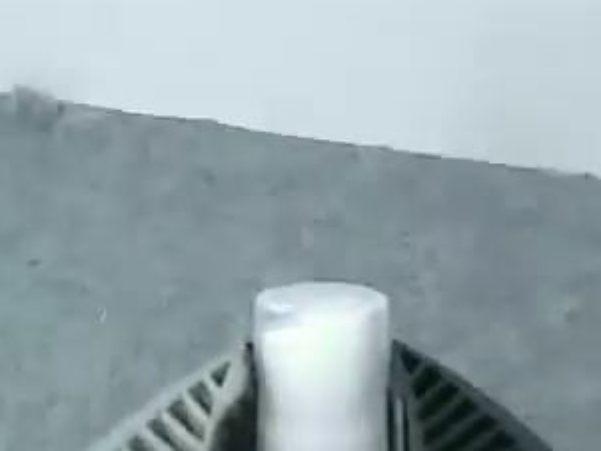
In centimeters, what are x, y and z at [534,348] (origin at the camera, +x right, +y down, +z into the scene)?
(11.6, 6.1, 44.1)

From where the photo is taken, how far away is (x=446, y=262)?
18.94 inches

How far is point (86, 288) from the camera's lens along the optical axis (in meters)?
0.448

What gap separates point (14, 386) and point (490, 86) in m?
0.298

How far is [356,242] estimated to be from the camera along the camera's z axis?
0.487 m

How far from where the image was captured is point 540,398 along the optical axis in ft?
1.374

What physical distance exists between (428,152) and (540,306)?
131mm

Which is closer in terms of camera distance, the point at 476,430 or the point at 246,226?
the point at 476,430

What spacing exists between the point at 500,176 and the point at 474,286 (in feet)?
0.320

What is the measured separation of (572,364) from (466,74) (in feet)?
0.576

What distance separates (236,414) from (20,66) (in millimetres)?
467

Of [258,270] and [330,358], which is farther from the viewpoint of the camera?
[258,270]

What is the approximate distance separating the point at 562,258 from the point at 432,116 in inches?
4.49

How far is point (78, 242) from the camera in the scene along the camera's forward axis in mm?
470

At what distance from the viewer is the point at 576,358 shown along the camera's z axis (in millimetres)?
439

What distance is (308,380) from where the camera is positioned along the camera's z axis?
0.410 ft

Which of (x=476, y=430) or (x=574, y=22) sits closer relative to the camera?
(x=476, y=430)

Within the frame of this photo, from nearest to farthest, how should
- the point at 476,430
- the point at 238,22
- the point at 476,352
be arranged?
the point at 476,430 < the point at 476,352 < the point at 238,22

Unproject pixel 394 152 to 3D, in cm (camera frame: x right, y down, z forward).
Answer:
(5.7, -4.4, 54.5)

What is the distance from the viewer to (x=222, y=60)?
1.711 ft

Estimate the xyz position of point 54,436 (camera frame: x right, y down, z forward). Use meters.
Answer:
(-0.102, 0.088, 0.387)

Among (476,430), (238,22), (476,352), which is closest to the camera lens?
(476,430)

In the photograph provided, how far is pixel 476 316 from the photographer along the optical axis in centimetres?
45.4
